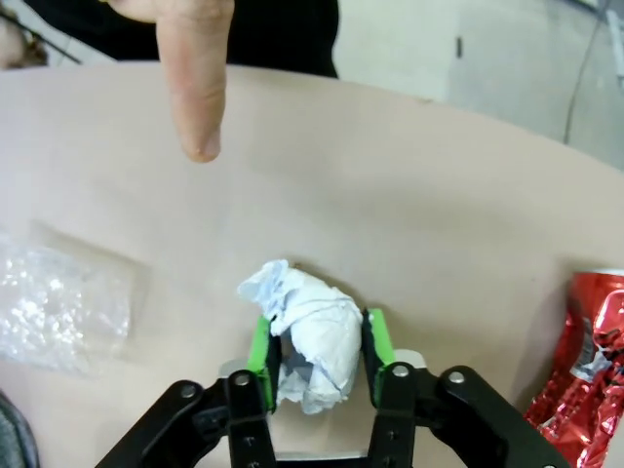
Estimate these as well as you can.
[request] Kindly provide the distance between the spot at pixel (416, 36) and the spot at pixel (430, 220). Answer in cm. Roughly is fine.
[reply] about 113 centimetres
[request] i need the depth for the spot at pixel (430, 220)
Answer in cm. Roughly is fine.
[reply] about 16 centimetres
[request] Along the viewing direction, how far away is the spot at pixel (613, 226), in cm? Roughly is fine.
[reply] about 14 centimetres
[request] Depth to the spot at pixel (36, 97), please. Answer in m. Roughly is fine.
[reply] about 0.21 metres
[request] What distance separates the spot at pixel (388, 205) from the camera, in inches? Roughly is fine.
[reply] about 6 inches
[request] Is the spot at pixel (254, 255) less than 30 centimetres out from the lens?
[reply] yep
